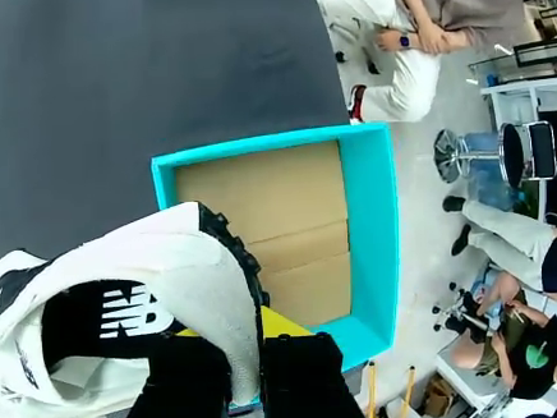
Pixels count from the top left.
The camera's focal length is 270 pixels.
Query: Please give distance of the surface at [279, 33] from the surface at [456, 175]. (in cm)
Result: I get 179.8 cm.
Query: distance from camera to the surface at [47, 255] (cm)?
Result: The depth is 32.7 cm.
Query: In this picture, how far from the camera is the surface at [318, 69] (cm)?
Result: Somewhere near 43.4 cm.
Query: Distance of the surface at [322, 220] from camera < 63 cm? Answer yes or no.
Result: yes
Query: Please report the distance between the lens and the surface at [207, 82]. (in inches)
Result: The depth is 14.9 in.
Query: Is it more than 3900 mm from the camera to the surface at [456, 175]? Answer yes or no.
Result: no
